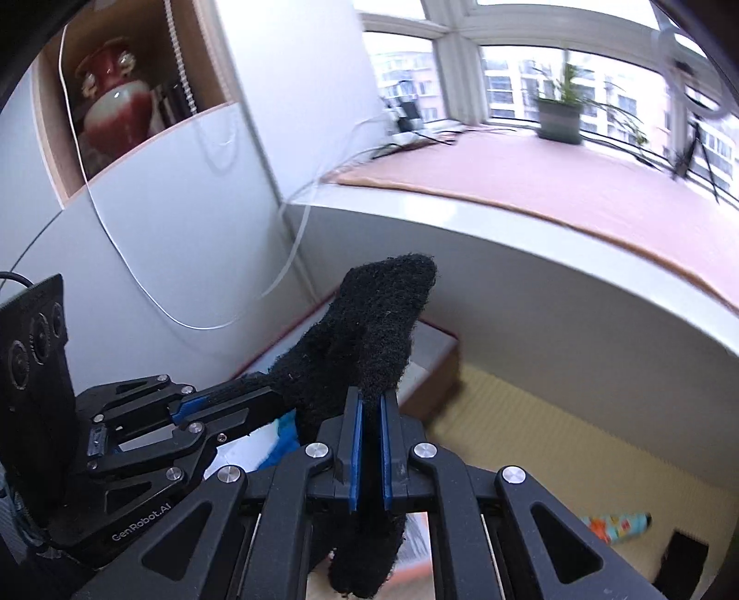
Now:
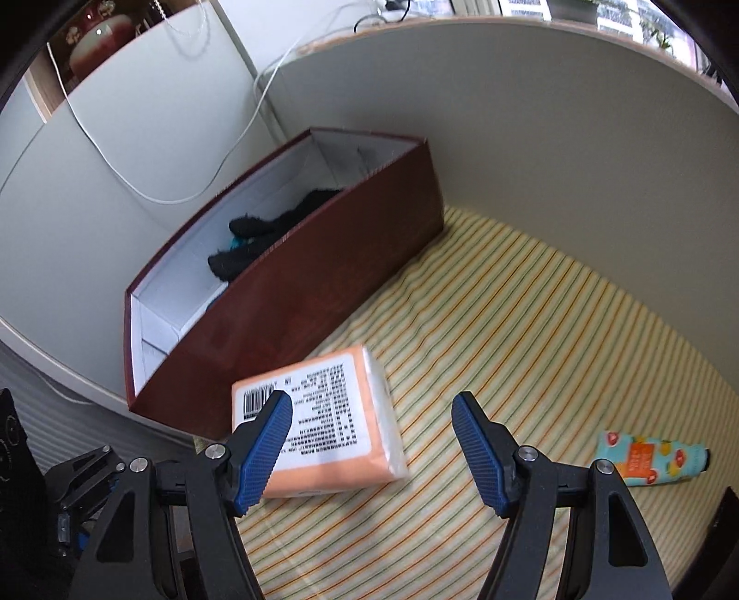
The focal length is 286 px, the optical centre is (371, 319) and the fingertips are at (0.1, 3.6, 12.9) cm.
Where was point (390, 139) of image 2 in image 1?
[430, 327]
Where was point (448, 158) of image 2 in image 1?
[470, 331]
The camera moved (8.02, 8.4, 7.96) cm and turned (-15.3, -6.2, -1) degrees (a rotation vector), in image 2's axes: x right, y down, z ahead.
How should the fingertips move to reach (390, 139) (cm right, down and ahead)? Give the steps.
In image 1: (430, 327)
Lens distortion: too large to triangulate
Estimated depth ≈ 20.5 cm
Right of the camera ≈ 1.6 cm
Down from the camera ≈ -15.2 cm
Offset = (right, down, depth) − fingertips = (1.6, -15.2, 20.5) − (0.1, 3.6, 12.9) = (1.5, -18.8, 7.6) cm
Between the fingers? no
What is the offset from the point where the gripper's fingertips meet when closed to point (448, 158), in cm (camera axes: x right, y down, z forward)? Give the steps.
In image 1: (470, 331)
Lens distortion: too large to triangulate
Estimated depth ≈ 22.2 cm
Right of the camera ≈ 7.0 cm
Down from the camera ≈ -14.7 cm
Offset = (right, down, depth) − fingertips = (7.0, -14.7, 22.2) − (0.1, 3.6, 12.9) = (6.9, -18.3, 9.3) cm
Between the fingers? no
